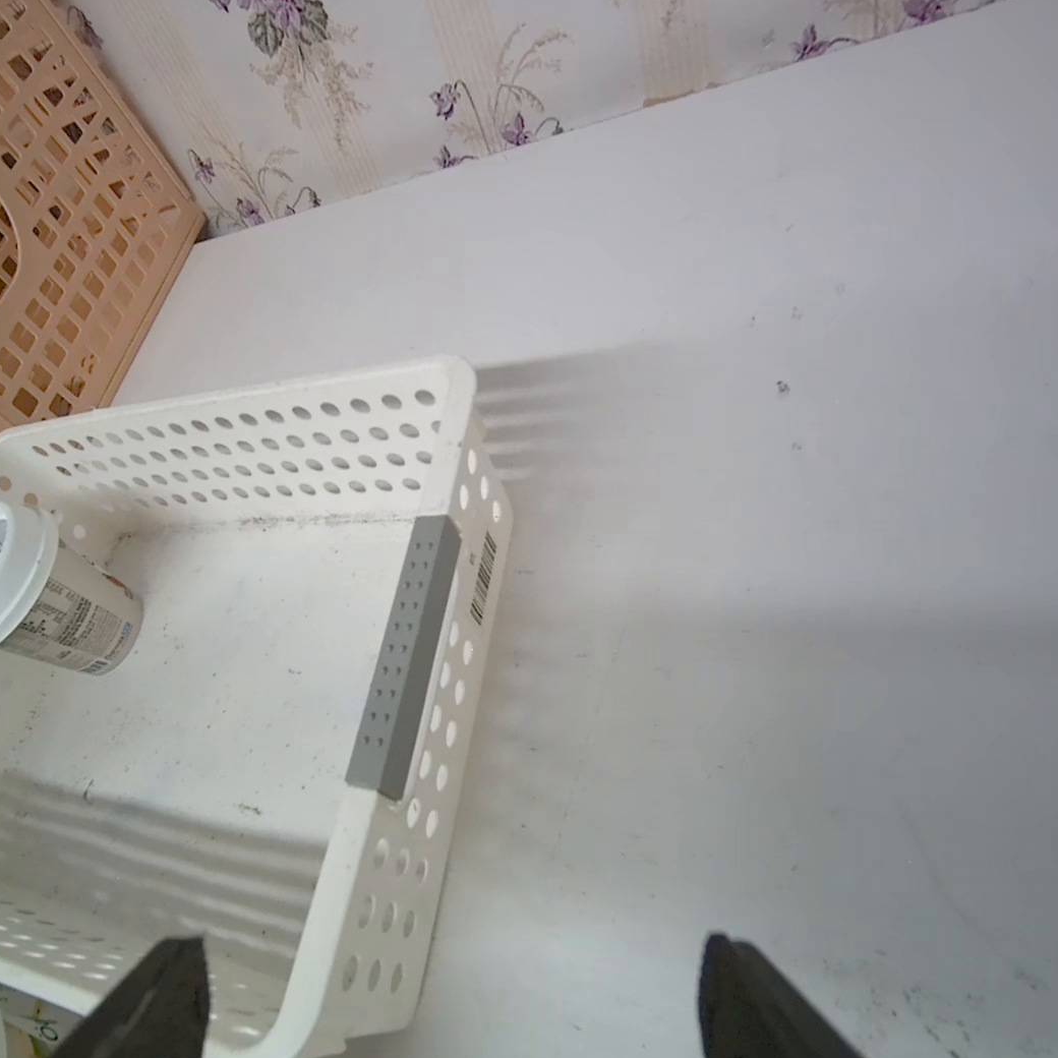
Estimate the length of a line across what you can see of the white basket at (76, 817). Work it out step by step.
True size ≈ 22.0 cm
Opposite edges: (57, 1003), (313, 378)
Size in pixels = √((313 - 57)² + (1003 - 378)²) = 675 px
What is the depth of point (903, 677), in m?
0.217
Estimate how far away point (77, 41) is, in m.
0.493
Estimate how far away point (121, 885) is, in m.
0.302
